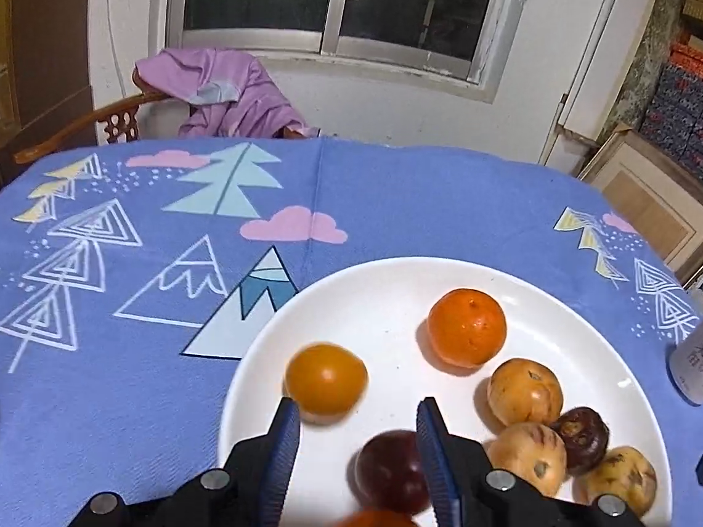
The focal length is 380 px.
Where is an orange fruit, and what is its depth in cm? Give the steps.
Position in the image: (467, 322)
Edges: (467, 288), (467, 367)
Size in the image = 367 - 288 = 79 px
Real size: about 4.5 cm
Depth = focal length * real size / size in the image = 380 * 4.5 / 79 = 21.6 cm
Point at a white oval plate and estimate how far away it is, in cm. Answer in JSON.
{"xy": [371, 308], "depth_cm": 22.9}
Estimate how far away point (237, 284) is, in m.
0.252
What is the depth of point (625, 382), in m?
0.210
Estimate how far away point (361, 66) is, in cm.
103.8
